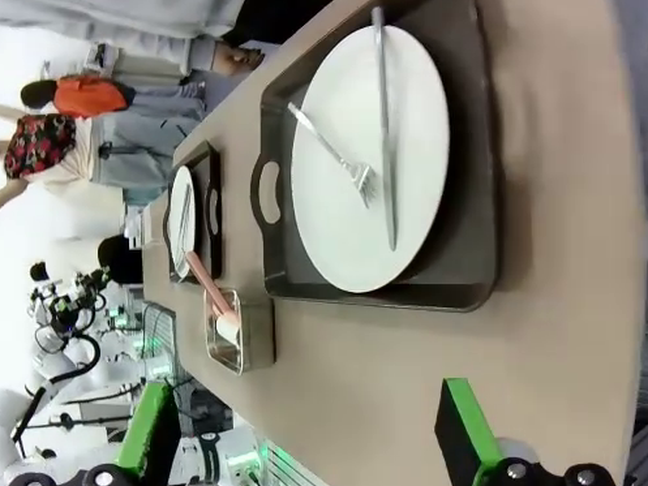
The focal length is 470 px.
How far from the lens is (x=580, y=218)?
0.273m

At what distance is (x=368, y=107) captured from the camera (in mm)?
452

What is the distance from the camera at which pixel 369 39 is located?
0.431 meters

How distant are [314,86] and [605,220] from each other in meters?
0.361

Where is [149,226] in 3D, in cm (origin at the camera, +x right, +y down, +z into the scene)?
(-92.5, -9.6, 239.1)

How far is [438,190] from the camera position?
0.354 metres

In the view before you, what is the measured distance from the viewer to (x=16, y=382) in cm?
353.5

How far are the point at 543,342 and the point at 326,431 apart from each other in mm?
335

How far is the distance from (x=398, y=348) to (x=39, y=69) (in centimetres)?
472.9

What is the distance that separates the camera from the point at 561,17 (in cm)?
27.3

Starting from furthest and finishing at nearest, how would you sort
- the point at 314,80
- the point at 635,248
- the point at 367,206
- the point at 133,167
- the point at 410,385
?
1. the point at 133,167
2. the point at 314,80
3. the point at 367,206
4. the point at 410,385
5. the point at 635,248

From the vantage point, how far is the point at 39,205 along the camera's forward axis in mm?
3775

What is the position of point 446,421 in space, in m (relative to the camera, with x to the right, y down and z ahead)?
(0.039, 0.055, 0.137)

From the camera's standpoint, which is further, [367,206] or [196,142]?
[196,142]

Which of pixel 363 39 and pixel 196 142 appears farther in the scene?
pixel 196 142

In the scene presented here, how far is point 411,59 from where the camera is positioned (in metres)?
0.383

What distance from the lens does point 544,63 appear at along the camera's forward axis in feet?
0.954

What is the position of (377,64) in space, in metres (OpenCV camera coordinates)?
(0.049, -0.163, 0.410)

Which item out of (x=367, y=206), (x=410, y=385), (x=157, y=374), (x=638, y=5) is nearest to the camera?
(x=410, y=385)

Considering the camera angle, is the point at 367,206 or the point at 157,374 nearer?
the point at 367,206

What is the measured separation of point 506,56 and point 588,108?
0.277ft

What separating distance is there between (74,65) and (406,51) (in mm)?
4607

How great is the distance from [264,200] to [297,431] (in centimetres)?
34.3
